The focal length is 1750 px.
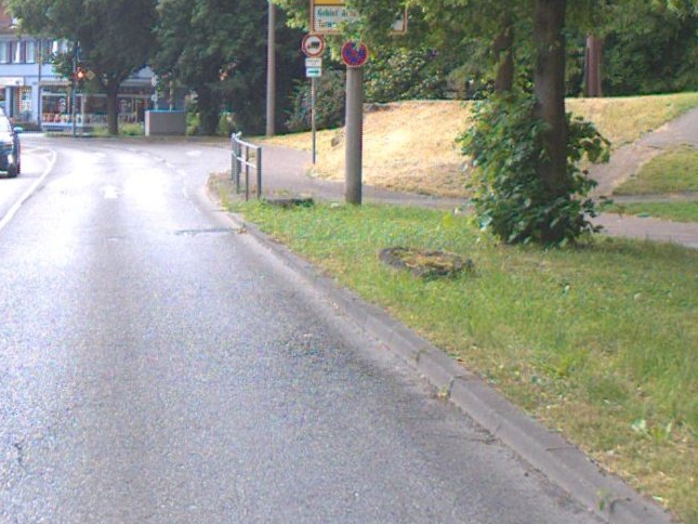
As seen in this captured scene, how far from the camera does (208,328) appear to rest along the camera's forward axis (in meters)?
12.7

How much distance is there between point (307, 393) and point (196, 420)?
1062 mm

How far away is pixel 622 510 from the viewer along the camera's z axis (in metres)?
6.91

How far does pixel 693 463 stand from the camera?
7.12m

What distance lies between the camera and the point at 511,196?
1931cm

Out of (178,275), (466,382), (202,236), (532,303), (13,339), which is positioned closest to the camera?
(466,382)

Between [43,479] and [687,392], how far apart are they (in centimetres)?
352

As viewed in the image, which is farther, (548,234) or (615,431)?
(548,234)

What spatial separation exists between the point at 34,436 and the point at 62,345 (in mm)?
3327

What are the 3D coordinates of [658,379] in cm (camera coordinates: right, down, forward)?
(168, 60, 993)

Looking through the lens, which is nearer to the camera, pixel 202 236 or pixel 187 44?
pixel 202 236

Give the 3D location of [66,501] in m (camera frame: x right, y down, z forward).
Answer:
(-1.11, 0.90, 6.90)

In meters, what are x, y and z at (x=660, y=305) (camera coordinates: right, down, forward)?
(2.31, 0.30, 13.49)

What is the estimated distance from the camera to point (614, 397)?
872 centimetres

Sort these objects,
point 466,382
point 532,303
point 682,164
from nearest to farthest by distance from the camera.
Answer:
point 466,382 → point 532,303 → point 682,164

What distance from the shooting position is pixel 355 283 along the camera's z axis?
14761 mm

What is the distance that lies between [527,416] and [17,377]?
3.23 metres

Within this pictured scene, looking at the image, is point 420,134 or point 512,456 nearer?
point 512,456

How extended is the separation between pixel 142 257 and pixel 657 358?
31.1 feet

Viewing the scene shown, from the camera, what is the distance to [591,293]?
13914 millimetres

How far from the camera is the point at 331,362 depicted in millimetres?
11016

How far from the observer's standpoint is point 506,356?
1047cm

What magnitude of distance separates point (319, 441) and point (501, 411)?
95cm
